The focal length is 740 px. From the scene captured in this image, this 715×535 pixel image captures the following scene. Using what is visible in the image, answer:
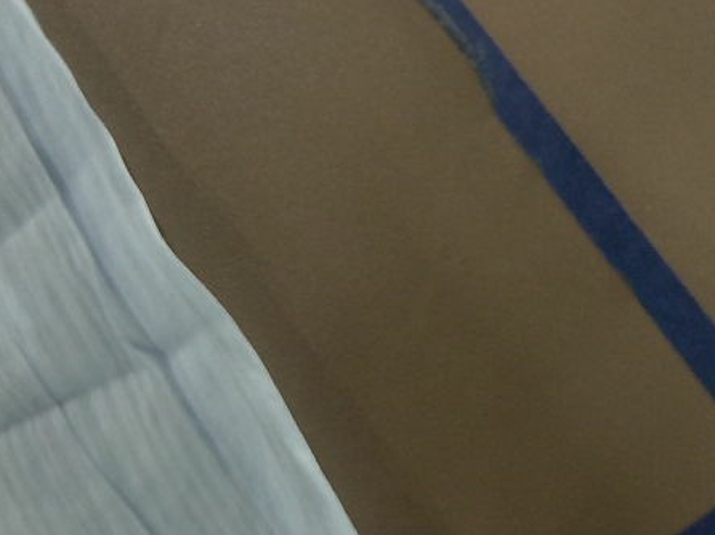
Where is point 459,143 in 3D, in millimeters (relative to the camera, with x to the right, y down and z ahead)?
(23, -28, 170)

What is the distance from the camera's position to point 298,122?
172 mm

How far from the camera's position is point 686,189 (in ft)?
0.545

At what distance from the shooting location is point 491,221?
0.167 m

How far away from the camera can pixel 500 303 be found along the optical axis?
0.164 metres

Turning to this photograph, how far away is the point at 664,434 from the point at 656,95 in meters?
0.075

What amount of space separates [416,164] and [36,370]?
97 mm

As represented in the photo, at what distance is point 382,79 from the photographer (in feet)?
0.566

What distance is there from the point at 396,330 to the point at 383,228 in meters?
0.023

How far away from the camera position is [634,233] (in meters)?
0.165

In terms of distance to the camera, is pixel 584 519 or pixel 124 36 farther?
pixel 124 36

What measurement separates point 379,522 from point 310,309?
4.8cm

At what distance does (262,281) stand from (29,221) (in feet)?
0.182

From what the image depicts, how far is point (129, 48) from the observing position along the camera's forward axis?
0.176 meters

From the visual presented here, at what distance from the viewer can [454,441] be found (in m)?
0.160

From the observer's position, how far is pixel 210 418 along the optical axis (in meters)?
0.160

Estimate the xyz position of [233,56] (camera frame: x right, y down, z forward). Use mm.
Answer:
(-29, -50, 175)

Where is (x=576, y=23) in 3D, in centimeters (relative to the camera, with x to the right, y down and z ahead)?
(5.0, -5.6, 17.3)

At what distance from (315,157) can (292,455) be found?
0.067 m
